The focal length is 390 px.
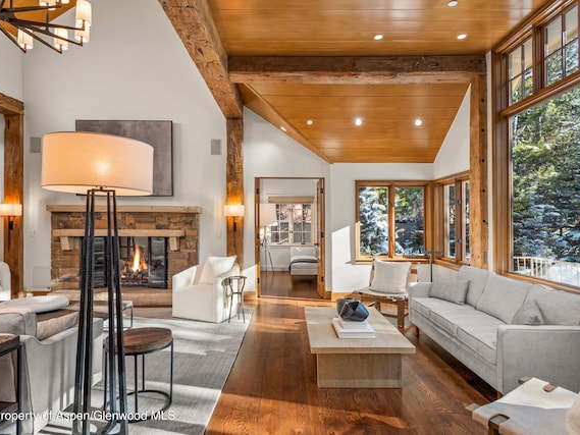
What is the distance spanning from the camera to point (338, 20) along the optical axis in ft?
12.4

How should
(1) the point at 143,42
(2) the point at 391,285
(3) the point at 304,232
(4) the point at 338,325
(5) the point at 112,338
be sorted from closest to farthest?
(5) the point at 112,338 → (4) the point at 338,325 → (2) the point at 391,285 → (1) the point at 143,42 → (3) the point at 304,232

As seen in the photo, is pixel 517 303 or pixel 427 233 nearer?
pixel 517 303

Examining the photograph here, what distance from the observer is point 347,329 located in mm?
3332

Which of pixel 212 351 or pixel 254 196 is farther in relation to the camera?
pixel 254 196

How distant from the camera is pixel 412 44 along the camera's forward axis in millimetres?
4316

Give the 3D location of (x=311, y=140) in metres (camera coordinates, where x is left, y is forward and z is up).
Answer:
(-0.33, 6.10, 1.20)

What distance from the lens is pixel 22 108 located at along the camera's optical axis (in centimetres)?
651

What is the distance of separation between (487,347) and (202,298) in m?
3.49

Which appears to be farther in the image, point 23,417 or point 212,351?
point 212,351

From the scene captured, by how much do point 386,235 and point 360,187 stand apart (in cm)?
95

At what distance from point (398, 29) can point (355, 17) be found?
1.70 ft

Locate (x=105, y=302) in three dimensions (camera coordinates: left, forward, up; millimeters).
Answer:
(2852, 5982, -1307)

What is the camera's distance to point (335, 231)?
6706 mm

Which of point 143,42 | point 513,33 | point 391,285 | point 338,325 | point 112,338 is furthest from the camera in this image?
point 143,42

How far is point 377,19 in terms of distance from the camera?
12.3ft

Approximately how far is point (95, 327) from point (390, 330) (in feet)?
8.05

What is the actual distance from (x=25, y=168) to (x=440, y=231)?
7.04 m

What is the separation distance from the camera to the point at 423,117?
559 cm

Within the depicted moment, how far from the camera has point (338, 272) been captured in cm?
669

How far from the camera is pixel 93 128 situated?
258 inches

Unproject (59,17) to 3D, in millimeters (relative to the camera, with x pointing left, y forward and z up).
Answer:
(4066, 6810, 3524)

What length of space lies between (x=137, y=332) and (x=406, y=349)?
202cm
